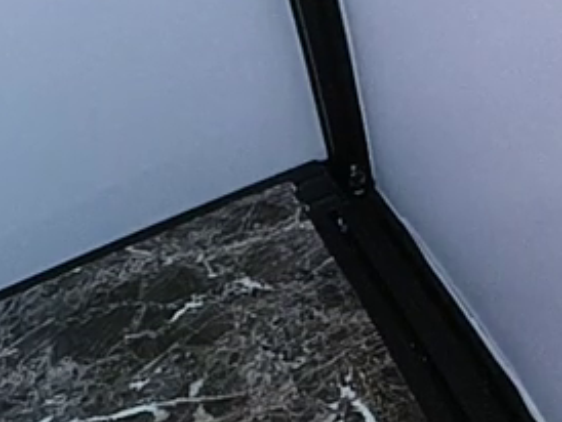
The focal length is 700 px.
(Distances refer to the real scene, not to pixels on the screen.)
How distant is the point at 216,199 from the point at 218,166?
3.1 centimetres

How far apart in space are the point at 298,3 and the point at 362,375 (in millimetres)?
272

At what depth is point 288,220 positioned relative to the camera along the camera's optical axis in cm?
54.9

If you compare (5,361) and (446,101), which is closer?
(446,101)

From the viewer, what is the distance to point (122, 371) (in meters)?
0.467

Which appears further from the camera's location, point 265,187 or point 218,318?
point 265,187

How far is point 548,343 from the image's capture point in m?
0.373

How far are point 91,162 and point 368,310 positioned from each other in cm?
24.9

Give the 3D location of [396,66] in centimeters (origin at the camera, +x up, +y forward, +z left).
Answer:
(9.7, 46.4, -7.9)

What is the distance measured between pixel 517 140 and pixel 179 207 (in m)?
0.334

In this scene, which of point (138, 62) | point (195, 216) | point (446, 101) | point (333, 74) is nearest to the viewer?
point (446, 101)

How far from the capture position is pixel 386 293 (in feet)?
1.569

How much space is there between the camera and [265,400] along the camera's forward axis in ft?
1.404

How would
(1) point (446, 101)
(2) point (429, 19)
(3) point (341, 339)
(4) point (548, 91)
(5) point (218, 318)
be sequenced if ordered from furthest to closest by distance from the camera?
(5) point (218, 318)
(3) point (341, 339)
(1) point (446, 101)
(2) point (429, 19)
(4) point (548, 91)

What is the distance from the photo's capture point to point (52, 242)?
0.577 meters

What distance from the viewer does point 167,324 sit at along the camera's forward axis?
49.2 centimetres

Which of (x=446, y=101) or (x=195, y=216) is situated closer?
(x=446, y=101)

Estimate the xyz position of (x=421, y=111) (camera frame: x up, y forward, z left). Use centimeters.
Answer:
(6.5, 45.0, -9.2)

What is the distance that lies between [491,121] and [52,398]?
0.339 metres

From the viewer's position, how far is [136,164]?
1.858 feet

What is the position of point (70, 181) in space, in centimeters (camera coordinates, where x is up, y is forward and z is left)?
(2.6, 55.2, 16.9)

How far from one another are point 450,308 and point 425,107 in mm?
134

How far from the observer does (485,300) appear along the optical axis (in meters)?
0.442
